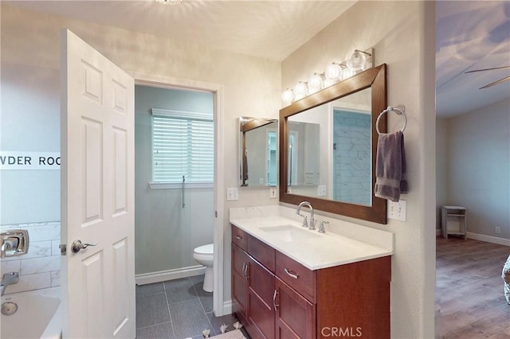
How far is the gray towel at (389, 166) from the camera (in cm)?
127.7
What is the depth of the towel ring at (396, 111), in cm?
131.5
